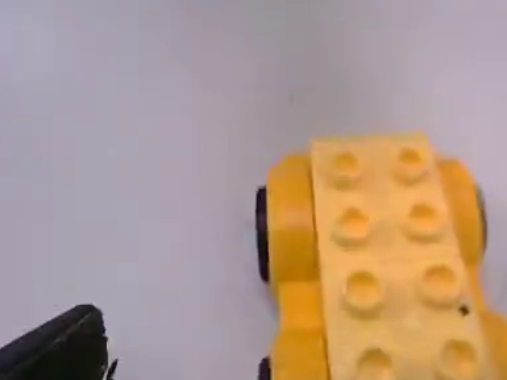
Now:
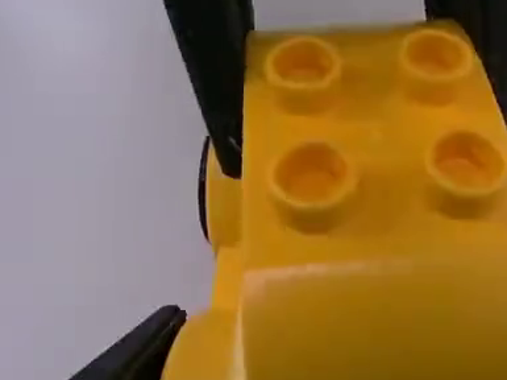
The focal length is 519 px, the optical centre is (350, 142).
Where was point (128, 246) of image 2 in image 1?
[198, 254]
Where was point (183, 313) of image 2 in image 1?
on the gripper
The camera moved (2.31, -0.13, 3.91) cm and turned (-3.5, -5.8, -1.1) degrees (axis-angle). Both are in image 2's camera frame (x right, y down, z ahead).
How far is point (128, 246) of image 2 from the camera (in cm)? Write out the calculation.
In image 1: (198, 254)
Lens distortion: small
Corrected for the turn = (198, 254) rotated by (3.5, 5.8, 1.1) degrees = (253, 217)
Disparity in x = 253 − 128 = 125 px
Pixels from centre = 253 − 350 = -97 px
Depth = (focal length × move right − pixels from centre × move ahead) ÷ disparity = (519 × 2.31 − (-97) × 3.91) ÷ 125 = (1198.89 − (-379.27)) ÷ 125 = 1578.16 ÷ 125 = 12.6 cm
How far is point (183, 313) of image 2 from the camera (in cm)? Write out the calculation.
In image 1: it moves with the camera, so can't triangulate
Estimated depth ≈ 8.6 cm
